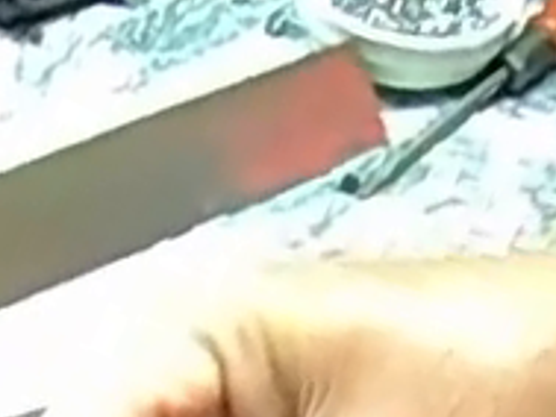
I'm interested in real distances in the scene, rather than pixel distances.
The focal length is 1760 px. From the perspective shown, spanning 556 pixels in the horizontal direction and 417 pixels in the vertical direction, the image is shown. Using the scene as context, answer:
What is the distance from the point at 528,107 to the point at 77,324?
180mm

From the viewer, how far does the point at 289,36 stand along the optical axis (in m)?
0.594

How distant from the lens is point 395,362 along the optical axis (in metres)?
0.286

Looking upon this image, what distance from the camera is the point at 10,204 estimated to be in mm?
490

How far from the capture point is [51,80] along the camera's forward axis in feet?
1.868

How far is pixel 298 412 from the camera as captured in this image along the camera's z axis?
29.4cm

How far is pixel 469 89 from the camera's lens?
57.2 cm

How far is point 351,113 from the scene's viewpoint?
0.551m

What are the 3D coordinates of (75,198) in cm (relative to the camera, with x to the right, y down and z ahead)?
(-5.8, -0.3, 50.2)

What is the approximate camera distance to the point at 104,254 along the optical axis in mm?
506

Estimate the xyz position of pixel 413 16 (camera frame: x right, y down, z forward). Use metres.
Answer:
(0.046, -0.065, 0.595)

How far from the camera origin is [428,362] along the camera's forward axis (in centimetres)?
28.7

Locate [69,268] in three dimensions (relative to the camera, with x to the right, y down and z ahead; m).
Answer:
(-0.059, 0.017, 0.500)
